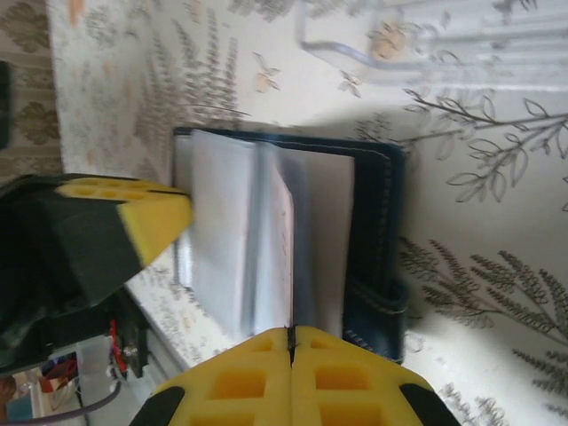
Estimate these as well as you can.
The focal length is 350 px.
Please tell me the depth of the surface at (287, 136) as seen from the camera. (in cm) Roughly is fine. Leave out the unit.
14
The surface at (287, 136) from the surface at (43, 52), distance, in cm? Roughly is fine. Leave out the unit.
59
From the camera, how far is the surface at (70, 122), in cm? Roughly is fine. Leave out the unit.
46
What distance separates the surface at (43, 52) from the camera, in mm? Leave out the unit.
536
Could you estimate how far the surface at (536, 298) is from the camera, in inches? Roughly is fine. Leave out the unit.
3
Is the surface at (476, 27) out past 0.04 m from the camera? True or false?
true
